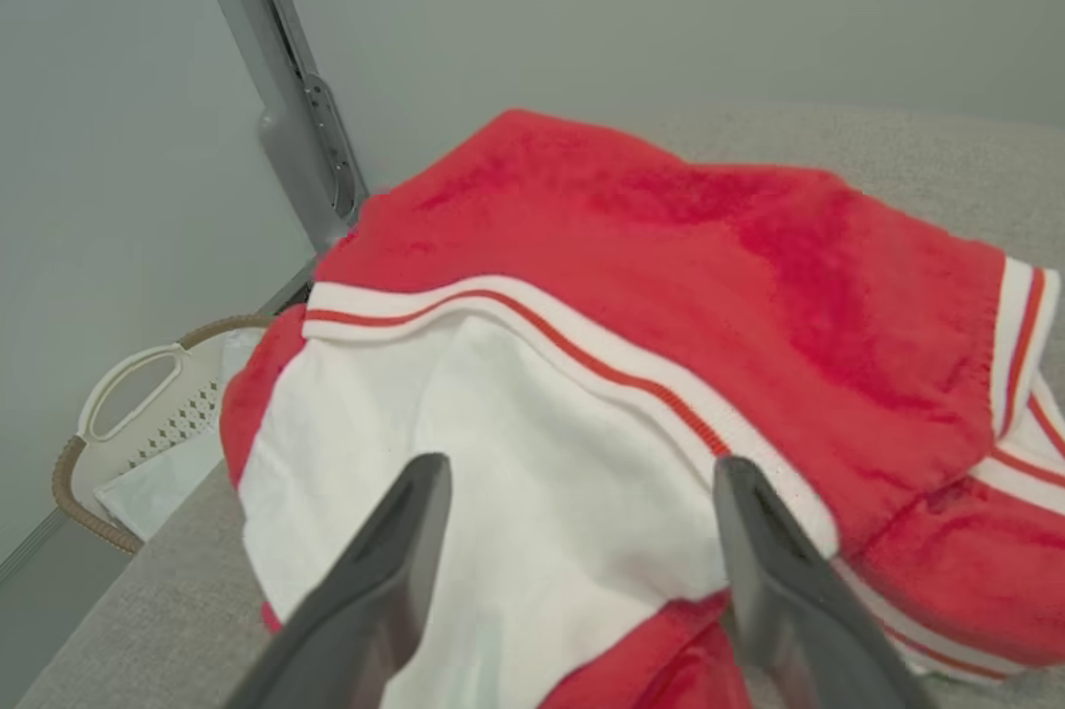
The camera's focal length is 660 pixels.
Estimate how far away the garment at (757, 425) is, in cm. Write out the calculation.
Physical span ≈ 20.1 cm
Endpoints: (251, 568), (1044, 345)
Span in pixels = √((1044 - 251)² + (568 - 345)²) = 824 px
Distance from the camera = focal length · physical span / span in pixels = 660 · 20.1 / 824 = 16.1 cm
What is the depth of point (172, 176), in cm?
59.7
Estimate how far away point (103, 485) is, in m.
0.55
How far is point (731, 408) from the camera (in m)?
0.13
